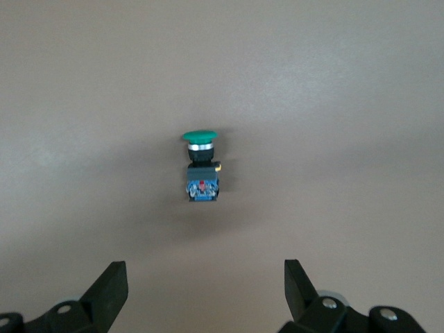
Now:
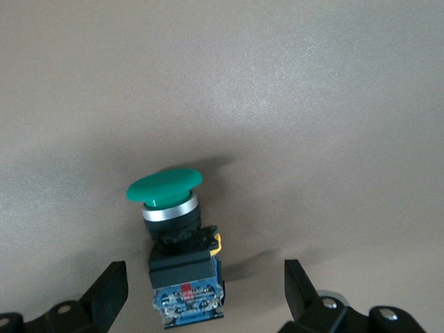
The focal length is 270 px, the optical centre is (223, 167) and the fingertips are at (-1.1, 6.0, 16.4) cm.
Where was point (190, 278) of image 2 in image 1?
[204, 178]
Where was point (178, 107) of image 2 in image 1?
[211, 101]
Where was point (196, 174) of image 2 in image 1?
[215, 133]
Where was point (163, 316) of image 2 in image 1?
[189, 195]
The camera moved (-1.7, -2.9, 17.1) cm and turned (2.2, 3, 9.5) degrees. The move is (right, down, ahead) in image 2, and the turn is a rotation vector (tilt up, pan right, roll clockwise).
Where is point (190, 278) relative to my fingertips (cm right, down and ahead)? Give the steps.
Match in image 1: (204, 178)
Lens distortion: small
With the camera's turn undone = (204, 178) rotated by (-2.2, -3, -9.5) degrees = (193, 193)
Shift in y = 193 - 278 = -85 px
Pixels from centre = 193 - 167 = 26 px
Depth = (focal length · move down - pixels from centre · move ahead) / shift = (270 · (-2.9) - 26 · 17.1) / (-85) = (-783 - 444.6) / (-85) = -1227.6 / (-85) = 14.4 cm
Right of the camera = (x - centre x) · depth / focal length = (190 - 223) · 14.4 / 270 = -1.8 cm
Down from the camera = (y - centre y) · depth / focal length = (278 - 167) · 14.4 / 270 = 5.9 cm
From the fingertips = (right, down, depth) - fingertips = (-1.8, 5.9, 14.4) - (-1.1, 6.0, 16.4) = (-0.7, -0.1, -2.0) cm
Between the fingers? yes
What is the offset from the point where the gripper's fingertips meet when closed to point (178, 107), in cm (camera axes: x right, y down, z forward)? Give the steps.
Match in image 1: (211, 101)
Lens distortion: small
With the camera's turn undone = (211, 101) rotated by (-2.2, -3, -9.5) degrees = (187, 116)
Shift in x = 187 - 178 = 9 px, too small to triangulate
Estimated depth ≈ 15.2 cm
Right of the camera = (x - centre x) · depth / focal length = (178 - 223) · 15.2 / 270 = -2.5 cm
Down from the camera = (y - centre y) · depth / focal length = (107 - 167) · 15.2 / 270 = -3.4 cm
From the fingertips = (right, down, depth) - fingertips = (-2.5, -3.4, 15.2) - (-1.1, 6.0, 16.4) = (-1.4, -9.4, -1.2) cm
Between the fingers? no
